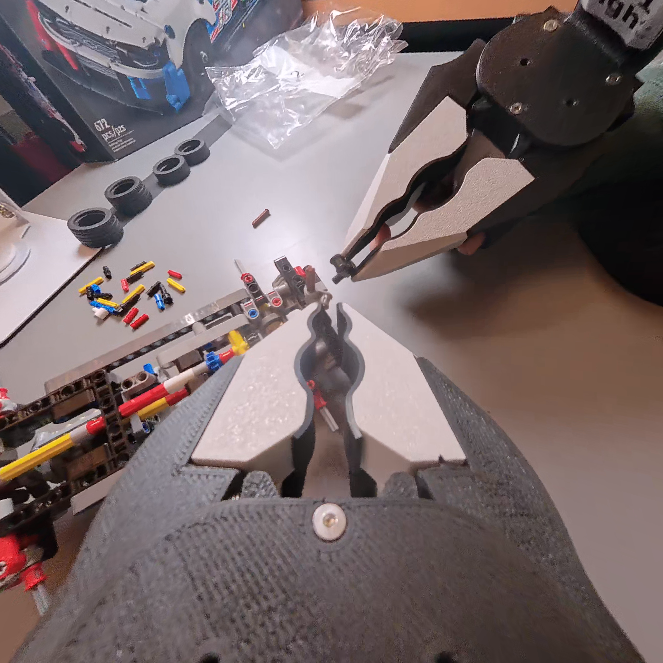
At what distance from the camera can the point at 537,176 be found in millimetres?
139

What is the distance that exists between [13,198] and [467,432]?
1.844 m

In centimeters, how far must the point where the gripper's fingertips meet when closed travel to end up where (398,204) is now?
6.7

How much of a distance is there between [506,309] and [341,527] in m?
0.201

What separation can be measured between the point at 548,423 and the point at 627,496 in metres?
0.043

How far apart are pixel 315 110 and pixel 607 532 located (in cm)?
47.2

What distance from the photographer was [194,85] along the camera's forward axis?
415 mm

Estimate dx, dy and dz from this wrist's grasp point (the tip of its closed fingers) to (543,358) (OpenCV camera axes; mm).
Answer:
(136, 32, 26)

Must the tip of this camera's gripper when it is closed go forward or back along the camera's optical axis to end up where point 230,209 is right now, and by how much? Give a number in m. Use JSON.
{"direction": "forward", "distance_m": 0.156}

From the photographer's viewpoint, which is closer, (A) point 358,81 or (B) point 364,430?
(B) point 364,430

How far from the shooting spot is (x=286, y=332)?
0.354ft

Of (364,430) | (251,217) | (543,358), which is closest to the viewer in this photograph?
(364,430)

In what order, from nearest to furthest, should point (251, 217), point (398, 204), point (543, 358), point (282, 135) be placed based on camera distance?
point (398, 204) → point (543, 358) → point (251, 217) → point (282, 135)

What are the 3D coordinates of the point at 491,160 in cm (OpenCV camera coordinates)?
(8.2, -8.8, 14.2)

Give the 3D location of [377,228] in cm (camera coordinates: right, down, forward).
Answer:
(2.6, -5.9, 15.8)

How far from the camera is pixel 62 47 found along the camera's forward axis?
31.9cm

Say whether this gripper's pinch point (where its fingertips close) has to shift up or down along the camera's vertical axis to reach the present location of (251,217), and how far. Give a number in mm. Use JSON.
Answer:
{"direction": "up", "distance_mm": 108}

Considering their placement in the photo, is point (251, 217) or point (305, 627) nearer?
point (305, 627)

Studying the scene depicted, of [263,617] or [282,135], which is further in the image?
[282,135]

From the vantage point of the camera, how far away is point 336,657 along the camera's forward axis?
0.037m

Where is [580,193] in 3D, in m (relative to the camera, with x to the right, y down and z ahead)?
(0.211, -0.117, 0.235)

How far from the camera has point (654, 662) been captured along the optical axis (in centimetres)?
11.2

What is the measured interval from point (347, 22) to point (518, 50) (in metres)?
0.423

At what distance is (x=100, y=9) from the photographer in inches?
12.64

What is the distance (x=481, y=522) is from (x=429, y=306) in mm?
172

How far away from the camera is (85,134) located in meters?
0.380

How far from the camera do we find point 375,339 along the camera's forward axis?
105mm
